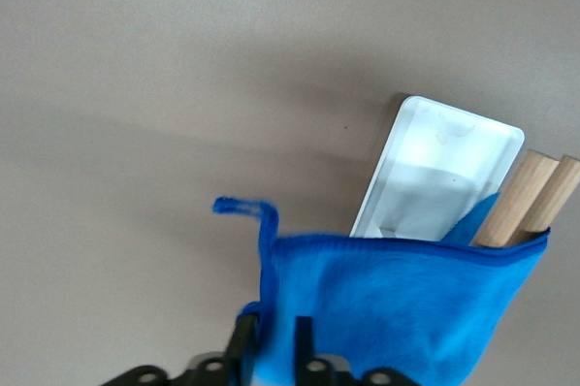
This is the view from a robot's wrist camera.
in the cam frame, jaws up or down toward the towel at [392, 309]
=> It's up.
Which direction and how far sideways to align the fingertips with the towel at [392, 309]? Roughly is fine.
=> 6 centimetres to the right, more or less.
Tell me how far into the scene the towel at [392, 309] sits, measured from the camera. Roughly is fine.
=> Roughly 18 centimetres.
